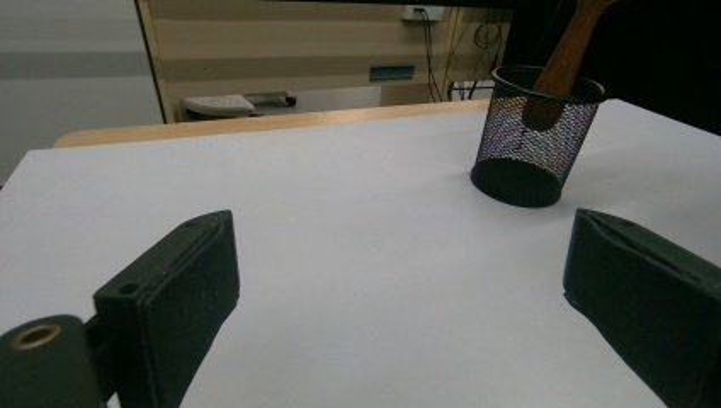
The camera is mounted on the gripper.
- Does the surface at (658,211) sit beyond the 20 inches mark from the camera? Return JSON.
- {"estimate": false}
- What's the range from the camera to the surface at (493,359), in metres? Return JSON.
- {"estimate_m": 0.192}
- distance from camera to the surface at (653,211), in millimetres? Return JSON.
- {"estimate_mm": 327}
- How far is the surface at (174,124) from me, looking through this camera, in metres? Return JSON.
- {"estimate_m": 0.452}
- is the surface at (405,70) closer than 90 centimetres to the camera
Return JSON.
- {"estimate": false}
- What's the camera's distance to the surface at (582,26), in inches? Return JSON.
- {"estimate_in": 11.3}
